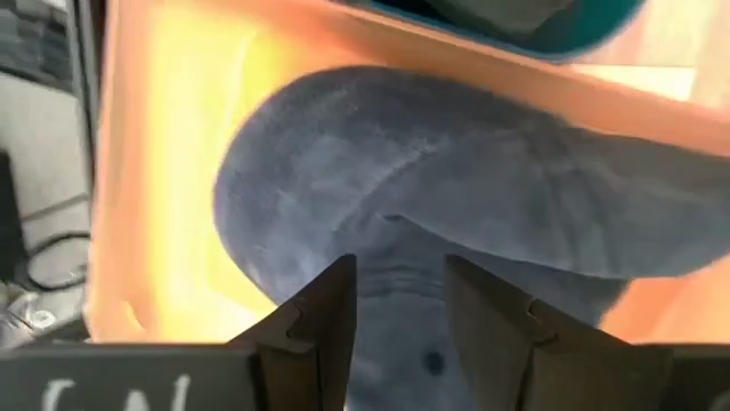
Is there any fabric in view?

Yes, there is.

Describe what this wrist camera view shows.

A dark grey piece of cloth lies folded in an orange container, with two dark gripper fingers reaching in from the bottom of the view. Part of a teal container is visible at the top, and some blurry items, including a thin dark cable, are at the left.

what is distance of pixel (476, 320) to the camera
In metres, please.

approximately 0.079 m

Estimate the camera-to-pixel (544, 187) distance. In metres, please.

approximately 0.110 m

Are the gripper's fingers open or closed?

The gripper is open, with a clear gap between its fingers.

